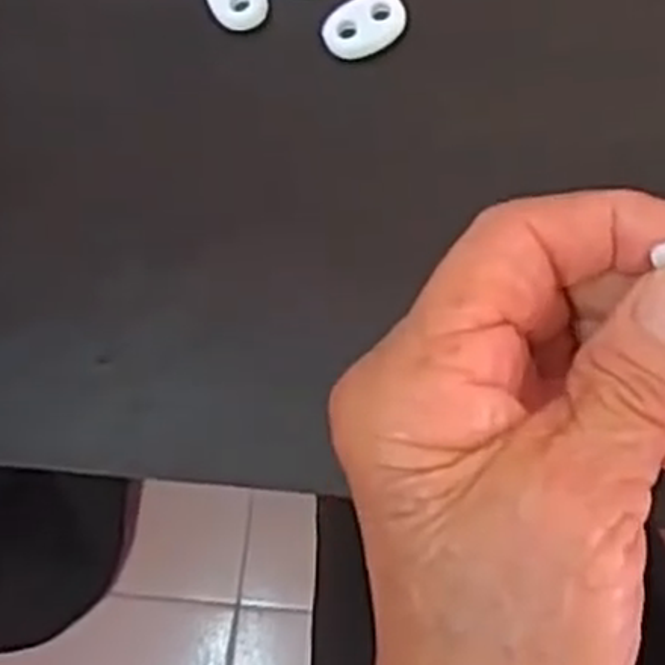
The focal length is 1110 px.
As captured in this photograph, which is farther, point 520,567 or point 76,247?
point 76,247

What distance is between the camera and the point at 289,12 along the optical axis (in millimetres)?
296

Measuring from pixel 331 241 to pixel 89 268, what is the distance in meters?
0.06

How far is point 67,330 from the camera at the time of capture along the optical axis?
0.29 m

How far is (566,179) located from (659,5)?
0.184 ft

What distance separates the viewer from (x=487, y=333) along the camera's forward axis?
204mm

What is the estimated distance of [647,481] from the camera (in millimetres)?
205

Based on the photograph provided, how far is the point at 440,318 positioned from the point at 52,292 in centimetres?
12.0

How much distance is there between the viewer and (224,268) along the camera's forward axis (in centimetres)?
28.6

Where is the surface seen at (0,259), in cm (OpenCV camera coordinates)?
(-8.1, -1.9, 28.7)

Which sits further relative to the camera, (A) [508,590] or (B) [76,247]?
(B) [76,247]

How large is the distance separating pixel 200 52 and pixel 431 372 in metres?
0.14

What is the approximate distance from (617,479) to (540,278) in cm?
3.9

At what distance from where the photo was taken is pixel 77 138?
0.29 meters

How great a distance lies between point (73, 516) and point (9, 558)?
5.9 centimetres

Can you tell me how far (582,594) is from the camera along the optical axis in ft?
0.63

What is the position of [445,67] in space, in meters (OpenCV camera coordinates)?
(0.030, -0.070, 0.287)

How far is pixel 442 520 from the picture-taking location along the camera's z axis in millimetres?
198

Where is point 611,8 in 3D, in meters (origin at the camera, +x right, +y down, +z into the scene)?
(0.075, -0.087, 0.285)

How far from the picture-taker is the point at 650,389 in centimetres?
20.8
